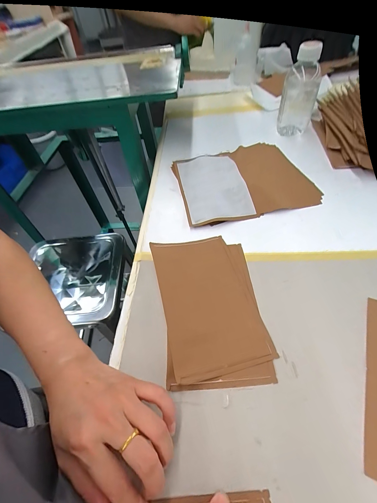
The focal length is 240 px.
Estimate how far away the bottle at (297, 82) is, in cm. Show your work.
Opposite edges: (313, 40), (288, 136)
Physical size ≈ 20.9 cm
Size in pixels = √((313 - 288)² + (136 - 40)²) = 99 px
Depth = focal length · physical size / size in pixels = 240 · 20.9 / 99 = 50.7 cm
